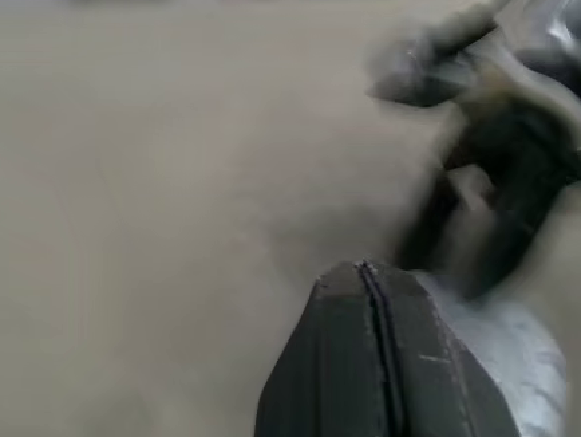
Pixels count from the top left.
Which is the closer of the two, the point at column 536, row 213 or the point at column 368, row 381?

The point at column 368, row 381.

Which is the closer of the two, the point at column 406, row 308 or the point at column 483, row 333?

The point at column 406, row 308.

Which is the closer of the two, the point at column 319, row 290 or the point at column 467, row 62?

The point at column 319, row 290.

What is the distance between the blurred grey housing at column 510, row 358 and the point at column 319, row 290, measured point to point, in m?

0.186 meters.

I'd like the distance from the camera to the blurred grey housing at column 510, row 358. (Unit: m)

0.232 meters.

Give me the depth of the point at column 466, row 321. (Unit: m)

0.250 meters.

